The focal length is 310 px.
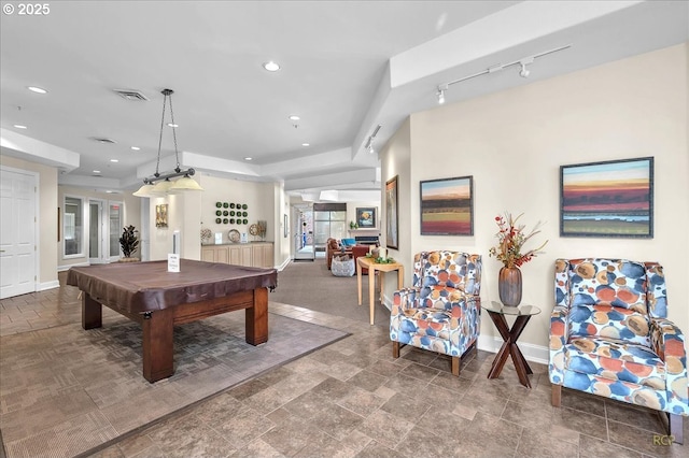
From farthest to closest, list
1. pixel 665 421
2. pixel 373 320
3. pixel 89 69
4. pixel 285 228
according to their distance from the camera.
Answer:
pixel 285 228
pixel 373 320
pixel 89 69
pixel 665 421

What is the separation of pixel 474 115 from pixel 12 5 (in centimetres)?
410

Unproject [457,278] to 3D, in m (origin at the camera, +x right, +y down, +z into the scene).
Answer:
(1.20, 0.53, 3.29)

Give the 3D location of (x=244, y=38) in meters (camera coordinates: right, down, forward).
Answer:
(-0.87, -1.67, 2.71)

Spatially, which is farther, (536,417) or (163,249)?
(163,249)

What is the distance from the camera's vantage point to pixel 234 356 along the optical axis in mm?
3189

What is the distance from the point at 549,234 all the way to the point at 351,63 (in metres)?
2.60

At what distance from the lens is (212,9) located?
7.67 feet

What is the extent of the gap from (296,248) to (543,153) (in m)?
10.5

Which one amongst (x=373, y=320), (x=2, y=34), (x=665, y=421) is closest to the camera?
(x=665, y=421)

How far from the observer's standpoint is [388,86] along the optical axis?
10.4 ft

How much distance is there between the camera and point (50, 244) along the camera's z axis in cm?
682

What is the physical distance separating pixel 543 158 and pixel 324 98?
261cm

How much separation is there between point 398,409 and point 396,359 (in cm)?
86

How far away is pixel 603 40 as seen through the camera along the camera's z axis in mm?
2381

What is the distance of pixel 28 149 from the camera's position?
5602 mm

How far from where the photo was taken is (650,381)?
6.37 feet

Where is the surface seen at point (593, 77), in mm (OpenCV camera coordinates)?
(2256, -1369, 2801)

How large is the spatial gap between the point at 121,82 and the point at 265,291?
2.86m

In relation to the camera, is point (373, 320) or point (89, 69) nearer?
point (89, 69)

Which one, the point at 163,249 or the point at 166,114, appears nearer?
the point at 166,114

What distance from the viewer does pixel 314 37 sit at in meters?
2.70

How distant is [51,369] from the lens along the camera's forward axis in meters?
2.89
